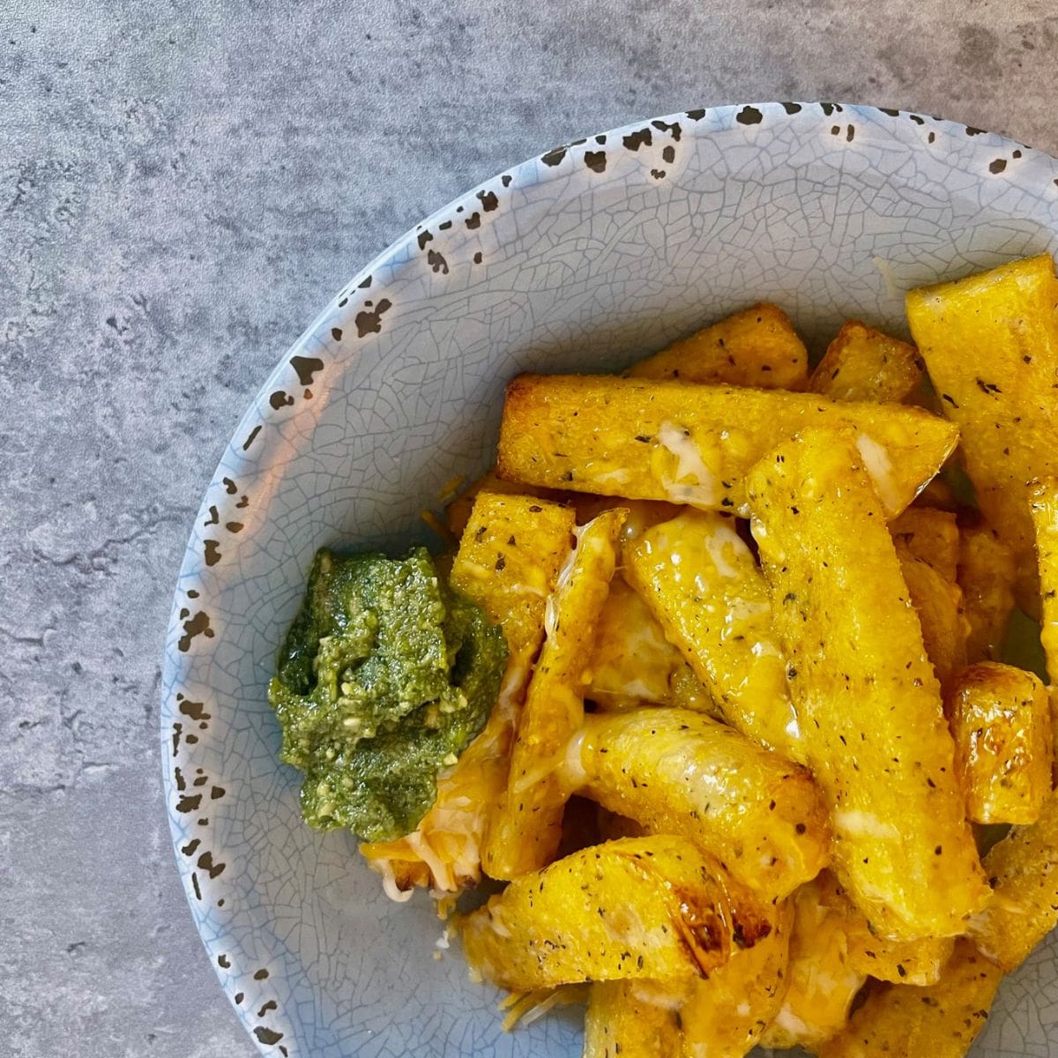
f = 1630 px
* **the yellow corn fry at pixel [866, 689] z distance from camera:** 24.4 cm
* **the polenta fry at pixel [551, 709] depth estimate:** 26.6 cm
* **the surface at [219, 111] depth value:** 30.4 cm
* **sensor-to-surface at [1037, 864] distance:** 27.0 cm
